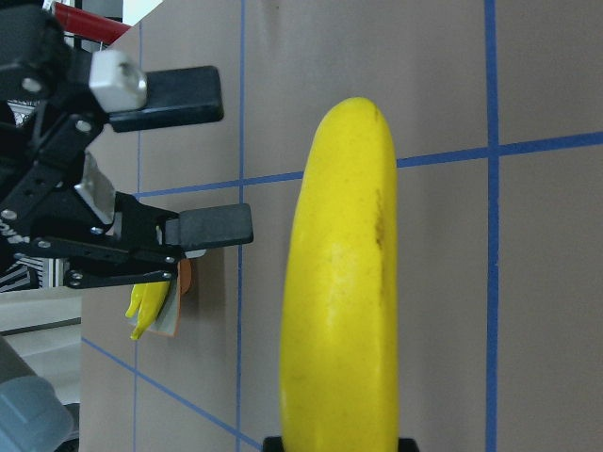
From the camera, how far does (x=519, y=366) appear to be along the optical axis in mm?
383

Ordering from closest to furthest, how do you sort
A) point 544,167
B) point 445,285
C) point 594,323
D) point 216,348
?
point 594,323, point 544,167, point 445,285, point 216,348

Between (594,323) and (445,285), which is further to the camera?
(445,285)

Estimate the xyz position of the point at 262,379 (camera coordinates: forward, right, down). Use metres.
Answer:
(0.651, -0.059, 0.233)

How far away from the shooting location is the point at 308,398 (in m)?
0.14

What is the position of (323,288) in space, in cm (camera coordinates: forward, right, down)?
(14.3, 0.7, 2.1)

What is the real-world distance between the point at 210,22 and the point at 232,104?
17.7 cm

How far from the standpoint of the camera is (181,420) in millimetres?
829

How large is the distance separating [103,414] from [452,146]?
44.79 inches

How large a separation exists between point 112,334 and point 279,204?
2.367 ft

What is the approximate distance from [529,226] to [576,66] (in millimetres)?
136

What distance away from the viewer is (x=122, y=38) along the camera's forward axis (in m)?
1.08

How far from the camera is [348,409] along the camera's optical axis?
0.440ft

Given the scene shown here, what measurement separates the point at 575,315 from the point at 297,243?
0.30 m

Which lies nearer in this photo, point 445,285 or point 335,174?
point 335,174

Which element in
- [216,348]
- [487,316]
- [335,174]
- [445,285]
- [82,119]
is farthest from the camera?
[216,348]

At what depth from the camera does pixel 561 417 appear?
14.12 inches

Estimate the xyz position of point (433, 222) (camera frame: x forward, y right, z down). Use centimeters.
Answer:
(44.8, 13.6, -0.2)

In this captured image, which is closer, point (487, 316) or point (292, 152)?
point (487, 316)

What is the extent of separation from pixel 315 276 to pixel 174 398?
815mm

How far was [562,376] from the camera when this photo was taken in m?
0.36

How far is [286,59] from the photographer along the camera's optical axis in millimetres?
620

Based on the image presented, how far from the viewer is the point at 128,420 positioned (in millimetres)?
1016
